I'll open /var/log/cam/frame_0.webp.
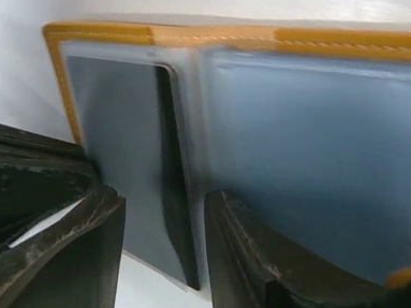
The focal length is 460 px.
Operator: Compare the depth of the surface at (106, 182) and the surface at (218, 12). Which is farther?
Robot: the surface at (106, 182)
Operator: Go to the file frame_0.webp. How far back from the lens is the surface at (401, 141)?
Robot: approx. 11.4 centimetres
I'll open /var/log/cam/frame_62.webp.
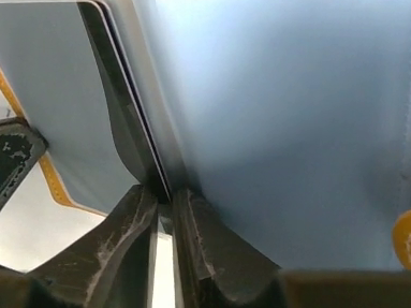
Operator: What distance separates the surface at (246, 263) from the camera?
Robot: approx. 8.5 centimetres
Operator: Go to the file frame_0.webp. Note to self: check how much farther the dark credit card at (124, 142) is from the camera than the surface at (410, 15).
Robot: approx. 6.8 centimetres
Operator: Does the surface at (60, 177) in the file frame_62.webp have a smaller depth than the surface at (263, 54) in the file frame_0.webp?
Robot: no
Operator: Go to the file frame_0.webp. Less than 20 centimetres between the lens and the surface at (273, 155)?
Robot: yes
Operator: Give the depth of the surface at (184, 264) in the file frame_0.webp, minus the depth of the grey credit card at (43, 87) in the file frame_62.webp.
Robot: 3.1 centimetres
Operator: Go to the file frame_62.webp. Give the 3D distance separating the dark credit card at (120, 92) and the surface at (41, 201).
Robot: approx. 11.1 centimetres
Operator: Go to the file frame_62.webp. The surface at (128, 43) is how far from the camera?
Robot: approx. 11.9 centimetres
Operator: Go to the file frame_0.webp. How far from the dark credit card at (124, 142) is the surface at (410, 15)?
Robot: approx. 10.5 centimetres
